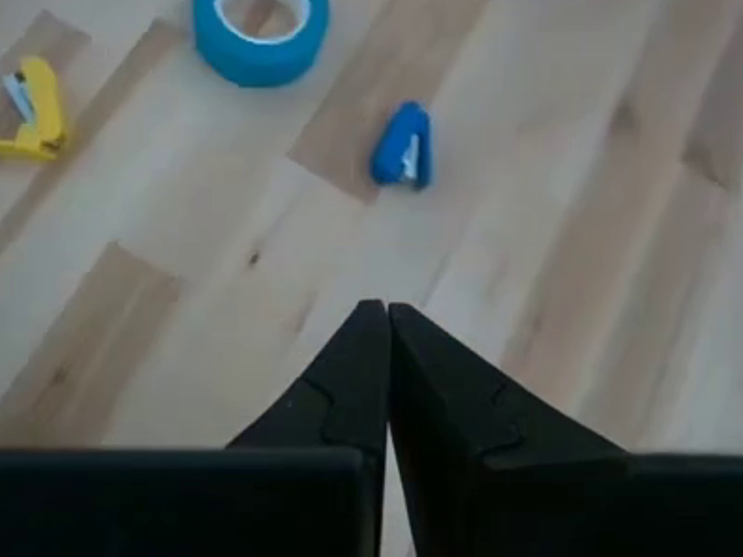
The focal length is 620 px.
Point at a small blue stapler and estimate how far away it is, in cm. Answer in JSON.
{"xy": [400, 164], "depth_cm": 27.9}
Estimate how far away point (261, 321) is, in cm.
26.9
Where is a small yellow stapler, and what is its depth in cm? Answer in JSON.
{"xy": [42, 134], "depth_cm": 25.4}
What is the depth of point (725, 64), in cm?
34.8
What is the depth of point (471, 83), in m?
0.315
